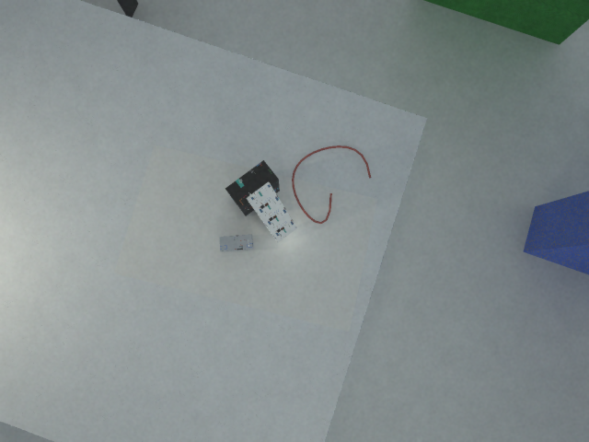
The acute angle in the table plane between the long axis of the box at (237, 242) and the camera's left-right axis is 4 deg.
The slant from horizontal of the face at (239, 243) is 0 deg.
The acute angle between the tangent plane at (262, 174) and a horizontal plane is 0 deg.
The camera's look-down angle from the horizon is 81 deg.
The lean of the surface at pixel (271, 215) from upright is 40 deg.
